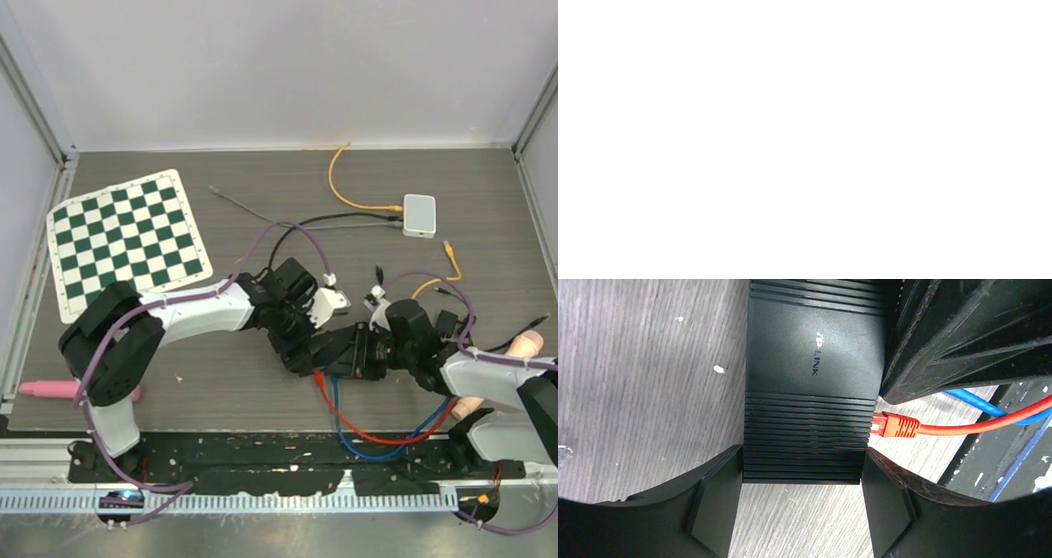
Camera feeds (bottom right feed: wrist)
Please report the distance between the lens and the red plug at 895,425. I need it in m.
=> Around 0.143m.
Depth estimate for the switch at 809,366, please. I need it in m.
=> Around 0.115m.
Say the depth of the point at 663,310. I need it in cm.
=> Around 11.7cm.
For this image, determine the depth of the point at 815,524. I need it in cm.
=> Around 19.3cm.
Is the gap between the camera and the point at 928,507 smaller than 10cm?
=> Yes.
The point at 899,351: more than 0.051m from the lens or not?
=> Yes.
